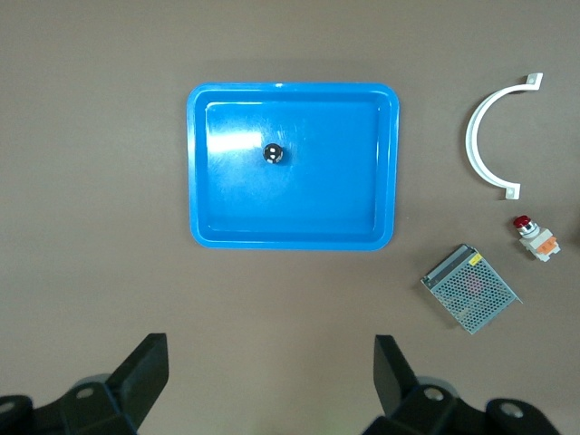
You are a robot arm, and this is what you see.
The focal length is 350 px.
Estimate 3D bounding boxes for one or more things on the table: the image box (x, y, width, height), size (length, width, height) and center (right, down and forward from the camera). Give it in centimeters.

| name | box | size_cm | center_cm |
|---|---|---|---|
| white curved handle | [466, 72, 77, 127] | [19.4, 9.9, 2.7] | [33.3, -13.0, 56.2] |
| metal power supply | [421, 245, 100, 89] | [12.6, 10.0, 3.8] | [30.2, 12.0, 59.4] |
| blue plastic tray | [187, 83, 212, 167] | [33.3, 26.1, 3.7] | [0.3, -7.9, 57.4] |

